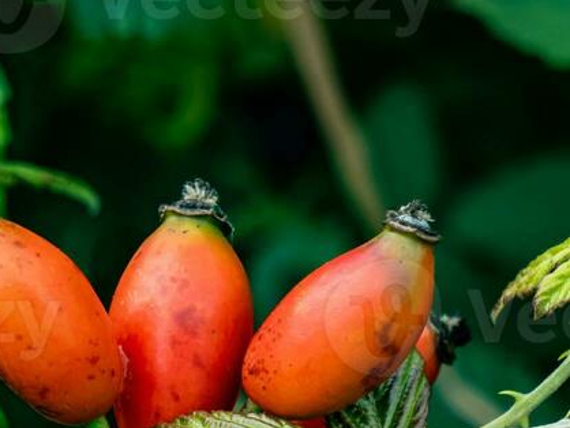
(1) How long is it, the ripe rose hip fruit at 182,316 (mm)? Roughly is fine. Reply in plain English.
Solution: Judging from the image, the ripe rose hip fruit at 182,316 is about 22 millimeters long.
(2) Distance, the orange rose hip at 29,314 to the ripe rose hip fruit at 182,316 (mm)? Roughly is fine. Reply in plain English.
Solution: distance from the orange rose hip at 29,314 to the ripe rose hip fruit at 182,316 is roughly 14 millimeters
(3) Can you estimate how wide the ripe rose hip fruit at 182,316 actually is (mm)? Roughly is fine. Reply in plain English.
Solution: Edge to edge, the ripe rose hip fruit at 182,316 spans 13 millimeters.
